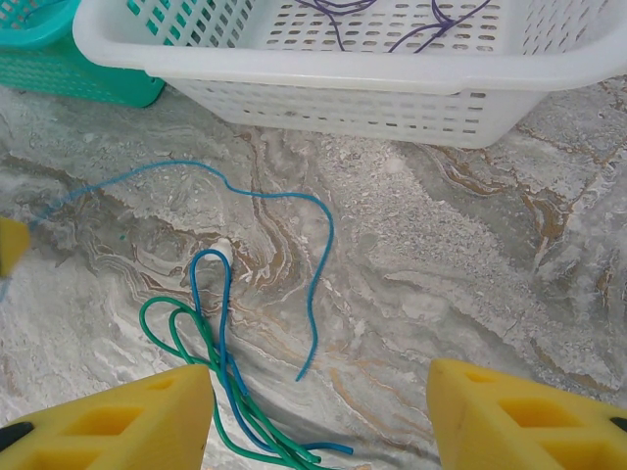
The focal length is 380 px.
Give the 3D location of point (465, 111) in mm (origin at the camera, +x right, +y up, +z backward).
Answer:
(71, 58, -178)

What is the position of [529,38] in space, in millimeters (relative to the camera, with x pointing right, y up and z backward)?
(127, 117, -225)

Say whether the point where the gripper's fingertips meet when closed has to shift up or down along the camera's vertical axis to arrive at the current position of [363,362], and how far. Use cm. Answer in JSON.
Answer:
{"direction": "down", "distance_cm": 3.4}

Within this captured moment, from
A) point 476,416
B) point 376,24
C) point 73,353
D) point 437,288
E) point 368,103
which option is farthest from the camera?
point 376,24

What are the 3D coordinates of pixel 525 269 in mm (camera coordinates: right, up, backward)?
(113, -18, -204)

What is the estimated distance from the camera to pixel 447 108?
0.588 ft

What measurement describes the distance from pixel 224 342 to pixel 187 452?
153 mm

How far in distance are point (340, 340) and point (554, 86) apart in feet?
0.506

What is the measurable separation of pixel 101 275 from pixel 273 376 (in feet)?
0.488

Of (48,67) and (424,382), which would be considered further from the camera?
(48,67)

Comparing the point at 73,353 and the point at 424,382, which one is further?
the point at 73,353

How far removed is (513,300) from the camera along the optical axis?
200mm

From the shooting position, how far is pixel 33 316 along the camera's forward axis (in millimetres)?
271

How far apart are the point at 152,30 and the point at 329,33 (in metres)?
0.131

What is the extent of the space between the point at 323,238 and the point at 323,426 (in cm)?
10.6

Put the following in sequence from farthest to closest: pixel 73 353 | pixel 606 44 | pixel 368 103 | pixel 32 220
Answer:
pixel 32 220 → pixel 73 353 → pixel 368 103 → pixel 606 44

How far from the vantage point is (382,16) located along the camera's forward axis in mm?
285

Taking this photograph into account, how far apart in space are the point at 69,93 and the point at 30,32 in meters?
0.129

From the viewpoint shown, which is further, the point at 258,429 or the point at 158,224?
the point at 158,224

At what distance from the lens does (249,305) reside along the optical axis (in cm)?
23.5

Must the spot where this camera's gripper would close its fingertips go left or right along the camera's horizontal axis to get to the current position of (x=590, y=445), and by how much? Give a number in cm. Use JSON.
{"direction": "right", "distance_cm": 4.1}

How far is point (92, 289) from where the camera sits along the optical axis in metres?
0.268

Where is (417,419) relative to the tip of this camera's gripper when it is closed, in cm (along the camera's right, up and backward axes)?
(5.1, -5.7, -9.7)

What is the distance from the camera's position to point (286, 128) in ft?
0.865

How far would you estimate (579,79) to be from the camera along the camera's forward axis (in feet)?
0.411

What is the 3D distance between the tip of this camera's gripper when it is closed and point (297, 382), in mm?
127

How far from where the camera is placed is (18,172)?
13.07 inches
